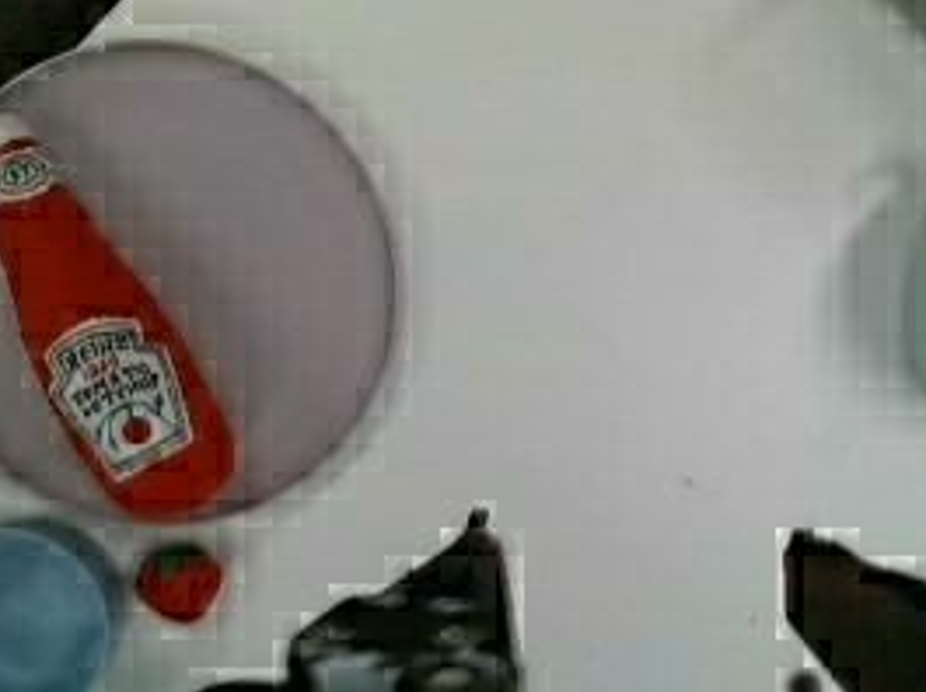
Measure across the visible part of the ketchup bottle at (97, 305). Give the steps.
True size ≈ 6.1 cm
Edges: (27, 347), (138, 281)
Apparent size = √((138 - 27)² + (347 - 281)²) = 129 px
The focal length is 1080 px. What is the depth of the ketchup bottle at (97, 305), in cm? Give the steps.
Distance from the camera = focal length · true size / apparent size = 1080 · 6.1 / 129 = 51.1 cm
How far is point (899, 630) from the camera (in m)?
0.15
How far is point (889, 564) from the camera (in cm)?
59.0
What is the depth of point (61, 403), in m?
0.51
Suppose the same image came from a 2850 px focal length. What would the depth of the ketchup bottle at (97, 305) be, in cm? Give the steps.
Distance from the camera = focal length · true size / apparent size = 2850 · 6.1 / 129 = 134.8 cm
